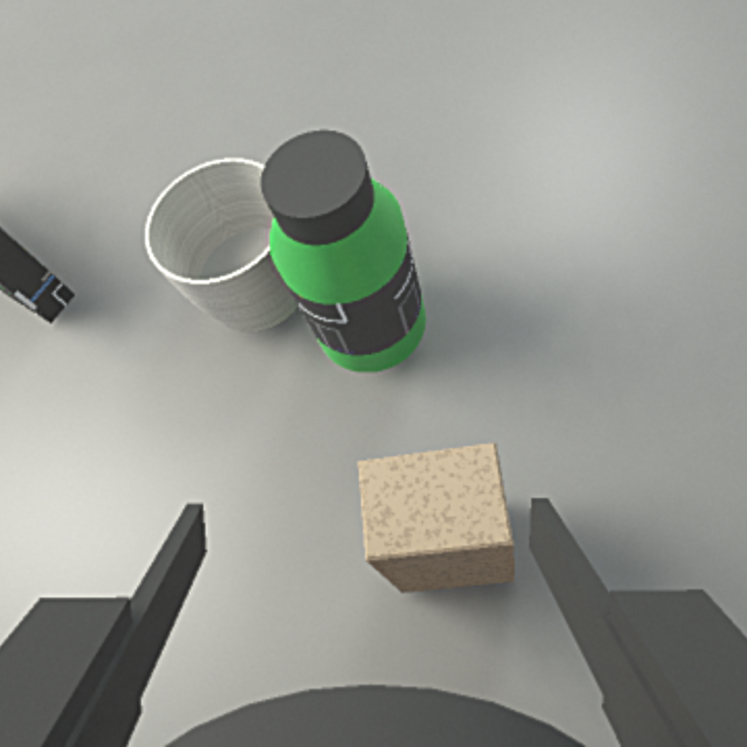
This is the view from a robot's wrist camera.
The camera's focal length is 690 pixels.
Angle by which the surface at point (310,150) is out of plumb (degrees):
90 deg
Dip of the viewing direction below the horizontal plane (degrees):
63 deg
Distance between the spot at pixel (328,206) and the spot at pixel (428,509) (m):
0.083 m
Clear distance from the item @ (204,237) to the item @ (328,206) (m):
0.005 m
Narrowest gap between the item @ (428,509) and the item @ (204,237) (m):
0.086 m
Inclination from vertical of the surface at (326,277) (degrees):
25 deg
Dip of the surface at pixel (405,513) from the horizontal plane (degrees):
0 deg
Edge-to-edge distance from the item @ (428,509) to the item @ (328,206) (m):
0.054 m
